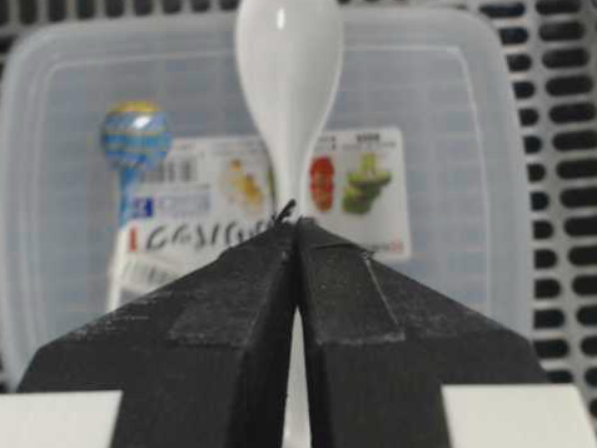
What's the depth of the chinese spoon at (287, 50) in this frame? Roughly is fine. Tell me briefly. Not visible? Then just say "null".
=> Its depth is about 310 millimetres.
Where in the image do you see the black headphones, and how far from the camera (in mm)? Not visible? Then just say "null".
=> null
